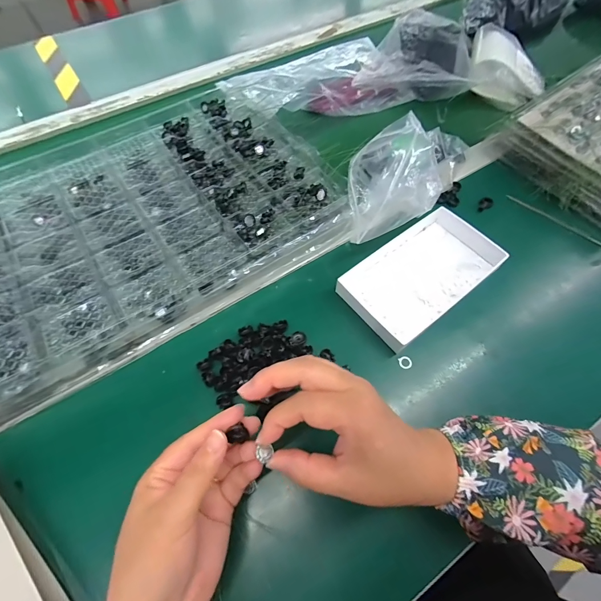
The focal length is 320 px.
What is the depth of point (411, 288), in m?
0.359
